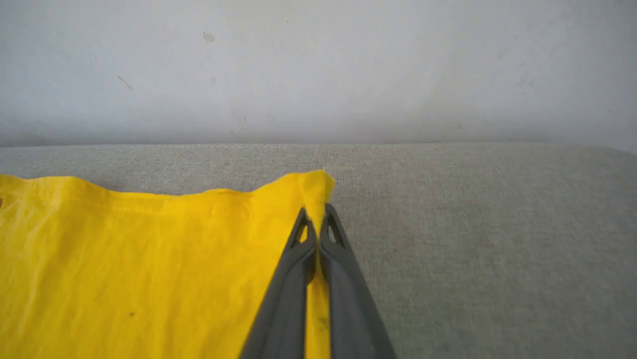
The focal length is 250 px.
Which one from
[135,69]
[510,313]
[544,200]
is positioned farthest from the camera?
[135,69]

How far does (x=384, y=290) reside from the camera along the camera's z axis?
155 mm

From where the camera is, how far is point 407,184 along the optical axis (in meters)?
0.199

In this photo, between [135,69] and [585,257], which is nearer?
[585,257]

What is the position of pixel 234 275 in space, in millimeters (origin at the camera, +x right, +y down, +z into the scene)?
(-54, 65, 163)

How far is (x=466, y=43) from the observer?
203 mm

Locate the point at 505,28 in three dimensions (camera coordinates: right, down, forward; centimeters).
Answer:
(15.1, -12.0, 18.9)

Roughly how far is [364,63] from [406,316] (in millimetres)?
206

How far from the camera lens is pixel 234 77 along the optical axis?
0.820ft

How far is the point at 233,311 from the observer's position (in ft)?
0.485

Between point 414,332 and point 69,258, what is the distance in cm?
24.4

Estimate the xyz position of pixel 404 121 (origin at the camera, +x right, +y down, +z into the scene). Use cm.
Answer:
(10.5, -6.6, 29.2)

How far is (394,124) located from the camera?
29.7cm

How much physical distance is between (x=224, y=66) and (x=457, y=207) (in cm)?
24.3

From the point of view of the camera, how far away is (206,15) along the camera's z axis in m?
0.195

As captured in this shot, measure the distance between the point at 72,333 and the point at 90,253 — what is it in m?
0.056

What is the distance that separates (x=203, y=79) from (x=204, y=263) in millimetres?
186

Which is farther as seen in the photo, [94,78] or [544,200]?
[94,78]

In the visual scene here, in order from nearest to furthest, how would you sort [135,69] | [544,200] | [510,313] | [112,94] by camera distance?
[510,313]
[544,200]
[135,69]
[112,94]

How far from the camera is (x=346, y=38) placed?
0.208 meters

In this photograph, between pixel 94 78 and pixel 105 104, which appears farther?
pixel 105 104

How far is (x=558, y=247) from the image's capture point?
16.7 centimetres
